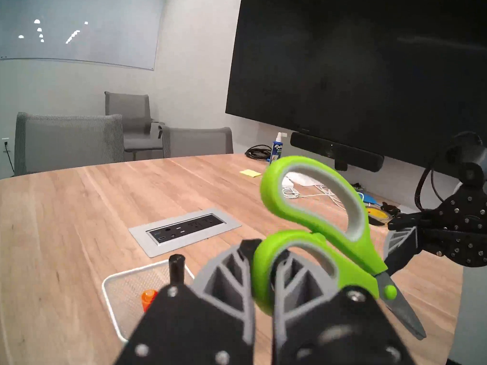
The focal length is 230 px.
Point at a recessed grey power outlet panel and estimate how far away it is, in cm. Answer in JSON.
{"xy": [185, 229], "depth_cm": 54.4}
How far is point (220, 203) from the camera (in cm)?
71.3
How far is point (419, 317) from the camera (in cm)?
39.3
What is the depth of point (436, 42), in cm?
74.1
